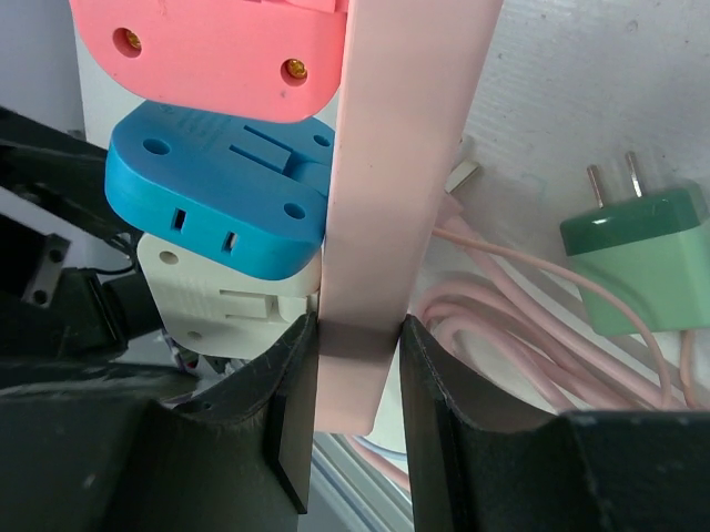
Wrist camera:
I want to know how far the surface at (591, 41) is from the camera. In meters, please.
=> about 0.155 meters
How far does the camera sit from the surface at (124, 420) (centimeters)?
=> about 3.3 centimeters
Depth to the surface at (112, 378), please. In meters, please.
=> about 0.125 meters
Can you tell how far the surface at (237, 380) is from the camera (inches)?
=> about 3.4 inches
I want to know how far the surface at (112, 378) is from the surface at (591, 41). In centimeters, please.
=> about 19.4 centimeters
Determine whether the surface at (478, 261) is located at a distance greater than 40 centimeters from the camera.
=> no
